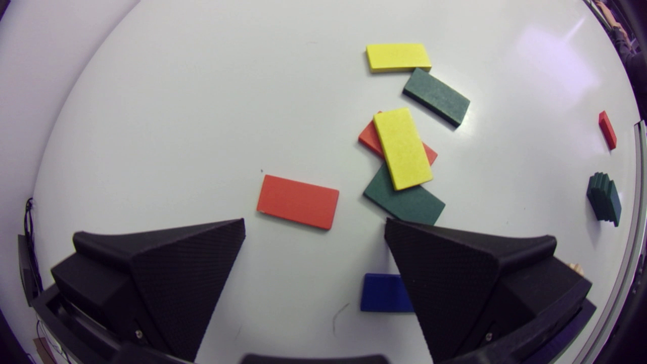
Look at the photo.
<question>distance the yellow brick at x=405, y=155 and the red domino brick at x=297, y=201
No need to be exact.</question>
<answer>Approximately 6 cm.</answer>
<question>How far is the red domino brick at x=297, y=201 from me, looking through this camera? No need to be exact.</question>
<answer>The depth is 12 cm.</answer>
<question>Test: the red domino brick at x=297, y=201 width greater than 0.9 cm? Return a boolean.</question>
<answer>True</answer>
